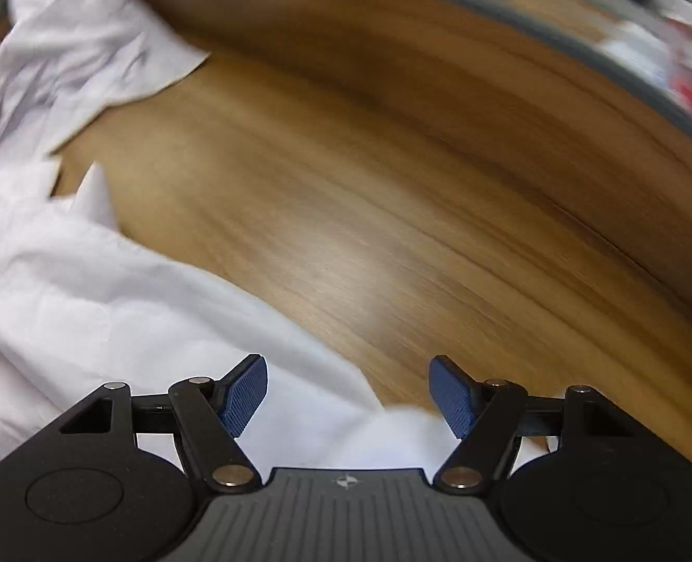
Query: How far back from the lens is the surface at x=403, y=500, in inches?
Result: 2.1 in
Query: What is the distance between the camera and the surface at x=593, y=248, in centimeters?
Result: 26.4 cm
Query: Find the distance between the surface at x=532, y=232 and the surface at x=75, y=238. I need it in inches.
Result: 13.4 in
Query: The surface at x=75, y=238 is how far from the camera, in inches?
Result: 9.0 in
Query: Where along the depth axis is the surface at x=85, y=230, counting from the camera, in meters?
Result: 0.230 m
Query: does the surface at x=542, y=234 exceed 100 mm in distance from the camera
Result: yes
